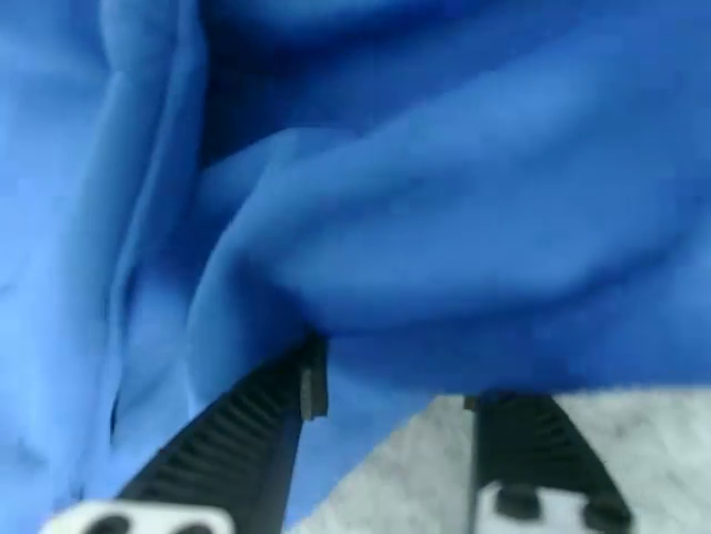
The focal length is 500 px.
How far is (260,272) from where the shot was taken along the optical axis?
0.12 metres

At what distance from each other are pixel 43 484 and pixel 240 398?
91mm

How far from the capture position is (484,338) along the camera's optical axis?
122 mm

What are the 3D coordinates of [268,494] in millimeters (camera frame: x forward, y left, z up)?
(87, 15, -39)

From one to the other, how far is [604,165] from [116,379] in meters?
0.14

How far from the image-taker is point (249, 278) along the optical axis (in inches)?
4.73

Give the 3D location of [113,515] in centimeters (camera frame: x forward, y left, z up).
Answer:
(7.2, 3.5, -3.6)

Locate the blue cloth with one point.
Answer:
(444, 200)

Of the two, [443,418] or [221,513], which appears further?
[443,418]

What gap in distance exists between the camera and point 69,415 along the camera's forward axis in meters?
0.14

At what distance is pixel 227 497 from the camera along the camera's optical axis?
0.08m

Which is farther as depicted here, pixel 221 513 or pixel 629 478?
pixel 629 478

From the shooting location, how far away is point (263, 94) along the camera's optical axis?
12.2 cm

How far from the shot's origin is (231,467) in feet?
0.29

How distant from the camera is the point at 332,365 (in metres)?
0.13

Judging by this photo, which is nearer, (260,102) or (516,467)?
(516,467)

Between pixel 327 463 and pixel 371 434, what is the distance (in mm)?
15
